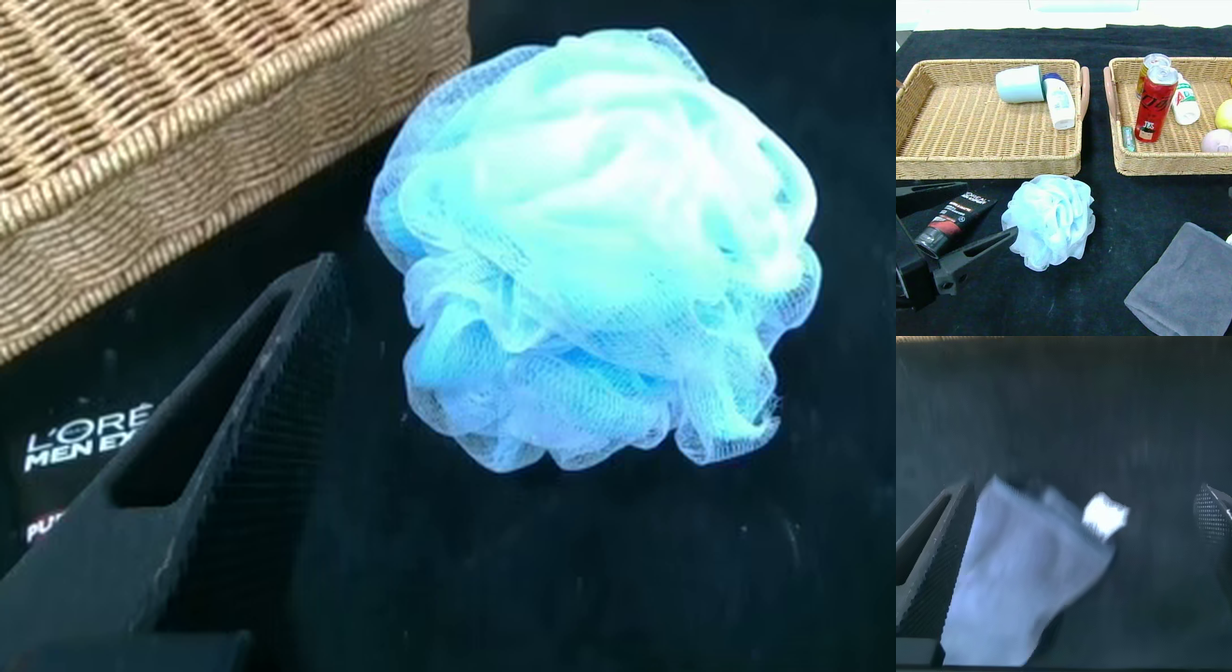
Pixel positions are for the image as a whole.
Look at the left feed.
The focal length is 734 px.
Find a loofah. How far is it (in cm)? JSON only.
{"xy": [605, 249], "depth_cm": 19.1}
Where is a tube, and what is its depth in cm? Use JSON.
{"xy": [84, 444], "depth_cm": 23.6}
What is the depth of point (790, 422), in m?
0.28
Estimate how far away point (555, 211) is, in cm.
19.5
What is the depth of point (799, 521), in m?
0.27
